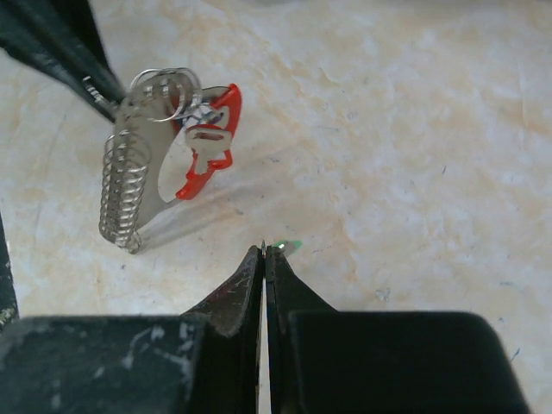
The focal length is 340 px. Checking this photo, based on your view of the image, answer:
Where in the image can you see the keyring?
(138, 173)

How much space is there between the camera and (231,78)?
0.311 meters

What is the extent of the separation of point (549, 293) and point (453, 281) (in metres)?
0.073

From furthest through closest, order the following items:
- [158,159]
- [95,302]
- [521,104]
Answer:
[521,104], [95,302], [158,159]

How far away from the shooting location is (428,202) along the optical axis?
0.276 metres

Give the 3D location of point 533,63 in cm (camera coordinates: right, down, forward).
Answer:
(23.9, -13.6, 31.0)

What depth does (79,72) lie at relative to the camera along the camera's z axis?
0.449 feet

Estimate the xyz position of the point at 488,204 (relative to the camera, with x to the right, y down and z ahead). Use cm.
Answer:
(17.4, -0.4, 27.4)

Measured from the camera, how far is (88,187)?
285 mm

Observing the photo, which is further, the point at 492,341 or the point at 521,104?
the point at 521,104

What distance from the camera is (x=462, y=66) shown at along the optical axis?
310 mm

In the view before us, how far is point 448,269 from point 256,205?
159 mm

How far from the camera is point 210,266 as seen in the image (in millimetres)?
265

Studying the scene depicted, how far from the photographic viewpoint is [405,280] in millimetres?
259

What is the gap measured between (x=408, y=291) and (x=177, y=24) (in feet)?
1.060

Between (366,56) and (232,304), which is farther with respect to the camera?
(366,56)

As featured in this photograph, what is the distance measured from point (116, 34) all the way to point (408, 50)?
282 millimetres

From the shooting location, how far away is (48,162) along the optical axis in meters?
0.292
